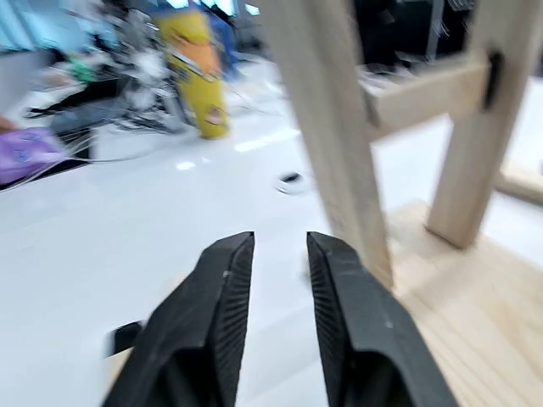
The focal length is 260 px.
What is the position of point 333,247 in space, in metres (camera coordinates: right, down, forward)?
(0.017, 0.008, 0.077)

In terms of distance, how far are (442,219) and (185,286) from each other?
0.234 meters

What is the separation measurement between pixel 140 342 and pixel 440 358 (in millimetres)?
171

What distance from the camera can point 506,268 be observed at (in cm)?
20.0

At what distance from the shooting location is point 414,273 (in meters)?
0.206

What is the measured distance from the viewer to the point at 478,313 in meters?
0.174

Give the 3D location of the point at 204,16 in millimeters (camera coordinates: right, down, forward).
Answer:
(-124, -354, 443)

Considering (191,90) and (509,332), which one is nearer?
(509,332)

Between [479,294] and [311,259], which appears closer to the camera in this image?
[311,259]

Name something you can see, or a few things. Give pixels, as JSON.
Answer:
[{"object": "stool legs", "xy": [334, 128]}]

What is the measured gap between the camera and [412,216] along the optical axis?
26.3 cm

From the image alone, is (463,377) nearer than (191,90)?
Yes

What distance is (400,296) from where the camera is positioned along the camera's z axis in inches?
7.50

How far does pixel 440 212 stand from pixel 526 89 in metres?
0.101

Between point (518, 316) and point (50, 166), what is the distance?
2.366 feet

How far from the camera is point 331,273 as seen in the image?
66 millimetres

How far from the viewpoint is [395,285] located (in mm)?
198

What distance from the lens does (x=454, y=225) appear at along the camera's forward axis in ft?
0.712
